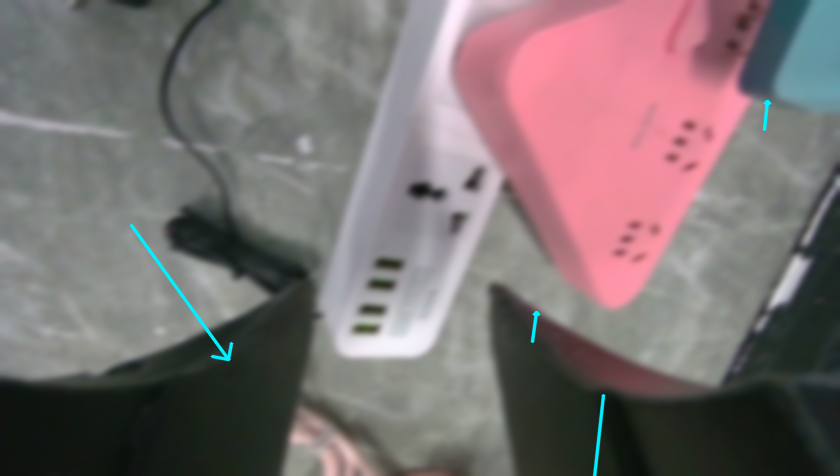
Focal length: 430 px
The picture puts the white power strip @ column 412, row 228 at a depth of 167 mm.
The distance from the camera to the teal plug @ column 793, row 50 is 117 mm.
